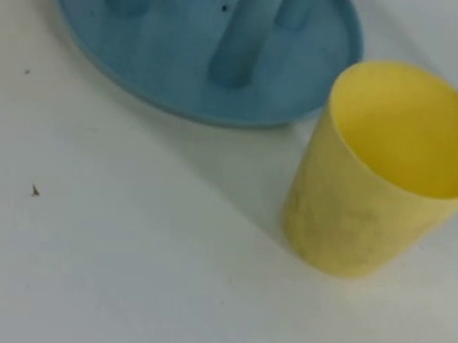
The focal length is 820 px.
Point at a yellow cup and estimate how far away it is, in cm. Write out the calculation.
Pixel: (401, 153)
Edges: (352, 275), (437, 76)
Size in the image = √((437 - 352)² + (275 - 76)²) = 216 px
True size ≈ 10.0 cm
Depth = focal length · true size / size in the image = 820 · 10.0 / 216 = 38.0 cm
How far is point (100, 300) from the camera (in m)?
0.360
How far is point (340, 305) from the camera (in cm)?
39.8
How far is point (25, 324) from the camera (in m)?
0.343
